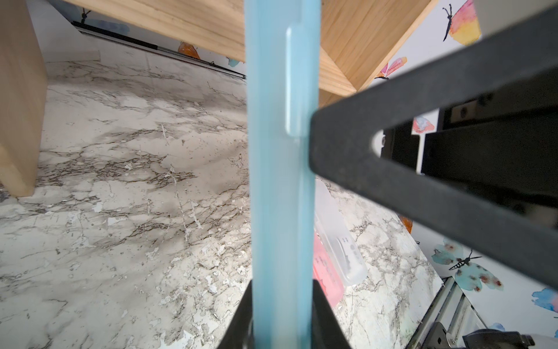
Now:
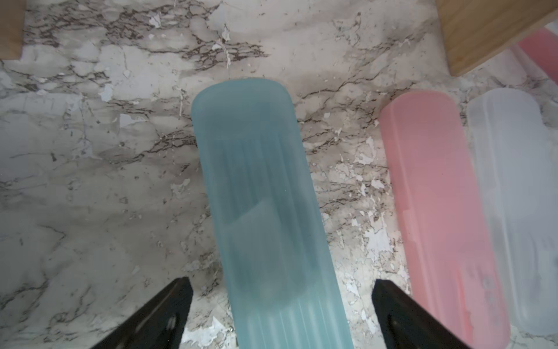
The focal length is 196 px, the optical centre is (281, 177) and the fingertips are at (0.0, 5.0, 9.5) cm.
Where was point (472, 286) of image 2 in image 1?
[318, 265]
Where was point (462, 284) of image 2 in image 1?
[314, 266]
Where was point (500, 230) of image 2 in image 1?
[325, 238]
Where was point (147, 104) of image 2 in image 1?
[126, 210]
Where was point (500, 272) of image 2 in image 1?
[330, 257]
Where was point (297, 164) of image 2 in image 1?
[222, 228]
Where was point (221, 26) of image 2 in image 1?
[169, 165]
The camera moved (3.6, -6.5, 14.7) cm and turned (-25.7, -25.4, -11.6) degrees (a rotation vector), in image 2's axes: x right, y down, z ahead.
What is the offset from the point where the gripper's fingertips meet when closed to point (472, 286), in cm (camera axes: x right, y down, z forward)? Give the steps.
Same point in image 1: (318, 265)
Lens distortion: small
Corrected for the turn = (318, 265) rotated by (25.7, 25.4, 11.6) degrees = (402, 193)
Shift in y = 193 − 286 = -93 px
Pixels from centre = 193 − 177 = 16 px
Depth = (focal length × move down − pixels from centre × move ahead) / shift = (196 × (-6.5) − 16 × 14.7) / (-93) = (-1274 − 235.2) / (-93) = -1509.2 / (-93) = 16.2 cm
Right of the camera ≈ 15.8 cm
Down from the camera ≈ 8.4 cm
Offset = (right, down, depth) − fingertips = (15.8, 8.4, 16.2) − (0.0, 5.0, 9.5) = (15.8, 3.4, 6.7) cm
Between the fingers? no
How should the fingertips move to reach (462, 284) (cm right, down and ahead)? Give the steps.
Same point in image 1: (314, 266)
Lens distortion: small
Corrected for the turn = (314, 266) rotated by (25.7, 25.4, 11.6) degrees = (396, 193)
Shift in y = 193 − 284 = -91 px
Pixels from centre = 193 − 177 = 16 px
Depth = (focal length × move down − pixels from centre × move ahead) / shift = (196 × (-6.5) − 16 × 14.7) / (-91) = (-1274 − 235.2) / (-91) = -1509.2 / (-91) = 16.6 cm
Right of the camera ≈ 15.4 cm
Down from the camera ≈ 8.5 cm
Offset = (right, down, depth) − fingertips = (15.4, 8.5, 16.6) − (0.0, 5.0, 9.5) = (15.4, 3.5, 7.1) cm
Between the fingers? no
